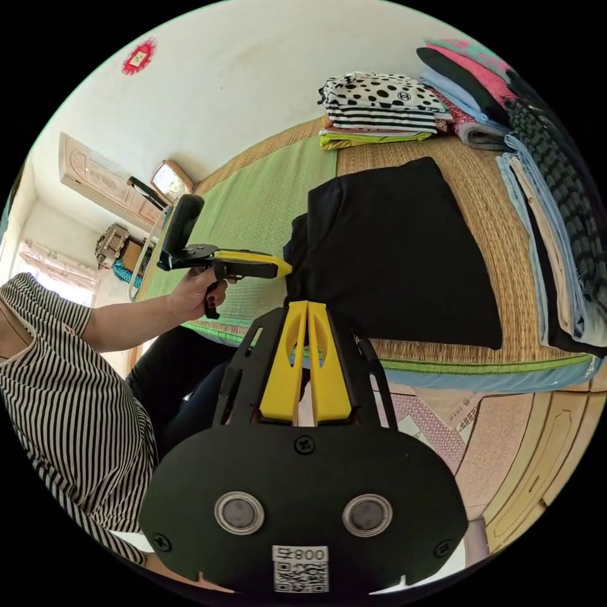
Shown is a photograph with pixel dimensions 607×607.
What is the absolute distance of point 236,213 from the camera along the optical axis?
0.512 m

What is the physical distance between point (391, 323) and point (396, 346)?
0.103ft

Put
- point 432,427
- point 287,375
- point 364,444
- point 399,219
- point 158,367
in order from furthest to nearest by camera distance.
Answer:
point 432,427, point 158,367, point 399,219, point 287,375, point 364,444

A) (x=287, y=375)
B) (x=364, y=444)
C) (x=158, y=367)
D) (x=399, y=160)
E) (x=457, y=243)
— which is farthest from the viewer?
(x=158, y=367)

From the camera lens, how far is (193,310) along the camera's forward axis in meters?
0.264

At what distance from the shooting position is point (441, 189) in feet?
0.659

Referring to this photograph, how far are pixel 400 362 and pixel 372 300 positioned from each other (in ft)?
0.287

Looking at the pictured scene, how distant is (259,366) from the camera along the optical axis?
0.247ft

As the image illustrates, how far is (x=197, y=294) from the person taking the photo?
24.6 cm

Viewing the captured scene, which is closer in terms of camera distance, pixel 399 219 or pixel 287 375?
pixel 287 375

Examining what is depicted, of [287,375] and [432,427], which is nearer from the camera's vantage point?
[287,375]

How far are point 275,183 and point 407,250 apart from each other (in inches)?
17.66

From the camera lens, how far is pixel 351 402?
62 mm

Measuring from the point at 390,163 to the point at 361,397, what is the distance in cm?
46.5

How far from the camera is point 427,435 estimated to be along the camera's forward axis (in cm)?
48.9

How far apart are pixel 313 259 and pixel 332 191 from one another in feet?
0.511

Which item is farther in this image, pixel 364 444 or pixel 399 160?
pixel 399 160

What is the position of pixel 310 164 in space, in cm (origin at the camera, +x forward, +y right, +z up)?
(41.3, 2.2, 41.1)

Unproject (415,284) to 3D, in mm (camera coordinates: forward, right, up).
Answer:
(200, 145, 30)

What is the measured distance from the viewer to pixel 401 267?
0.702ft

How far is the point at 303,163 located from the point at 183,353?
67.3cm

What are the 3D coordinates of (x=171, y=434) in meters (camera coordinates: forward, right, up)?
(0.252, -0.276, -0.264)

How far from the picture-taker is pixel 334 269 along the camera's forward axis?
0.258m
